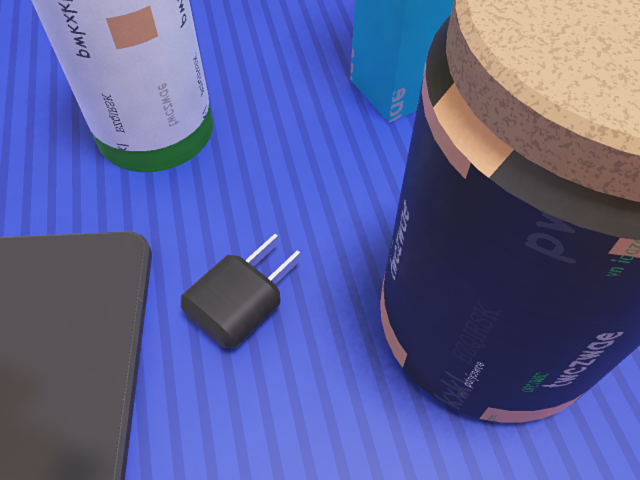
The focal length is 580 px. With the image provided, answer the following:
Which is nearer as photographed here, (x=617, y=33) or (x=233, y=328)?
(x=617, y=33)

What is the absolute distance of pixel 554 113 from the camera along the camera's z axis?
0.10 meters

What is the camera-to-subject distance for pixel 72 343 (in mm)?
221

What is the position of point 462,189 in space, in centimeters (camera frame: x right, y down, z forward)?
(3.2, -1.1, 12.9)

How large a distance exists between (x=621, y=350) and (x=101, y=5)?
20.0 cm

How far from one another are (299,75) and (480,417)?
0.20 m

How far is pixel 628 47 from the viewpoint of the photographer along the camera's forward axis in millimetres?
112

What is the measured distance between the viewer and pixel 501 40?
0.371 feet

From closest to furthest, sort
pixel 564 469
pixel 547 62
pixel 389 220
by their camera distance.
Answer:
pixel 547 62 → pixel 564 469 → pixel 389 220

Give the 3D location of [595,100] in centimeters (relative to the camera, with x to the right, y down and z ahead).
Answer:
(4.9, -2.5, 10.4)

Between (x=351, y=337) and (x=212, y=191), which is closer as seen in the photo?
(x=351, y=337)

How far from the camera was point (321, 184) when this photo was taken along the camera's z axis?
275 mm

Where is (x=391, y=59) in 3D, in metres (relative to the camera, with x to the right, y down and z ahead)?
(0.033, -0.083, 0.268)

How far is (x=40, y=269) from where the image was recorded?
239 mm

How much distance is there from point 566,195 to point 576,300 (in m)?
0.03

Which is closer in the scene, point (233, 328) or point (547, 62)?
point (547, 62)

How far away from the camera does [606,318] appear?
138 millimetres

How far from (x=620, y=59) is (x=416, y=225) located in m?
0.07

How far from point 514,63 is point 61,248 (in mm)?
201

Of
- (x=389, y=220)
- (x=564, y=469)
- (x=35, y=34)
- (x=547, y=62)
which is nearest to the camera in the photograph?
(x=547, y=62)

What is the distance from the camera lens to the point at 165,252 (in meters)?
0.25

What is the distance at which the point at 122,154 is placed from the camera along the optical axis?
26.9cm

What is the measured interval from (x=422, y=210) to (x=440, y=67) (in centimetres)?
3.7
